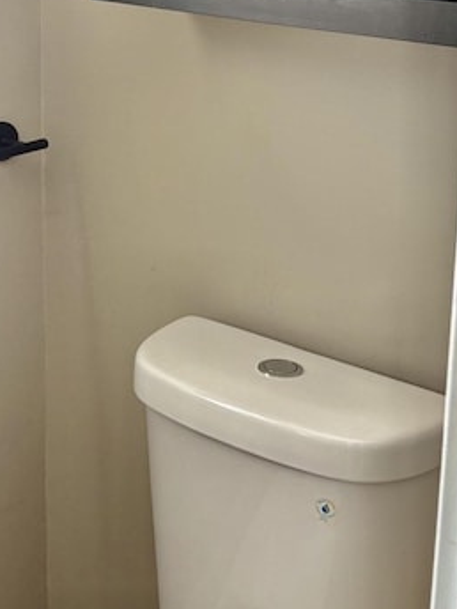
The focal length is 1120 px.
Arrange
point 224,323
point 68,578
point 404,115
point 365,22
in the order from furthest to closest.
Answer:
point 68,578 → point 224,323 → point 404,115 → point 365,22

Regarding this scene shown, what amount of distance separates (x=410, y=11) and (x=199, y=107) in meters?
0.50

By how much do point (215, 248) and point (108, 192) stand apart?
0.20m

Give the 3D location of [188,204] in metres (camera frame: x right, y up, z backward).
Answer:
(-0.06, 0.14, -1.58)

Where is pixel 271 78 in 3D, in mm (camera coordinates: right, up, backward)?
(56, 293, -1432)

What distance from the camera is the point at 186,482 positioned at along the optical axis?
147 cm

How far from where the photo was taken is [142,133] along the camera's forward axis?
1591 millimetres

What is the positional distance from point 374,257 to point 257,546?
1.25 feet

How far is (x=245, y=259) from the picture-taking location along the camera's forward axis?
1.54m

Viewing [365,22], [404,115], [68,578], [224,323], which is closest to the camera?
[365,22]

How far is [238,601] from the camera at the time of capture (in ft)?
4.82

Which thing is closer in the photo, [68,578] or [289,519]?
[289,519]

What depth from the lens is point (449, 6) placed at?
1038mm

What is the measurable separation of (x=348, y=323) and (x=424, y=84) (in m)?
0.34

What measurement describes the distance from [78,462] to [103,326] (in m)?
0.25

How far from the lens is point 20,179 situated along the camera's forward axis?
1709 millimetres

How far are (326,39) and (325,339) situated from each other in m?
0.40

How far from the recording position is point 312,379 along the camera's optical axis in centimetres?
140

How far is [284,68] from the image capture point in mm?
1418

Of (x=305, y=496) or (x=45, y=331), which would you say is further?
(x=45, y=331)

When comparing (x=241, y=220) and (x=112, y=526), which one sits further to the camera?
(x=112, y=526)

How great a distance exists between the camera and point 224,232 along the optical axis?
5.09ft

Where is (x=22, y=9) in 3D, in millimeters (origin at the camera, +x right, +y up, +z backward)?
(-306, 435, -1628)
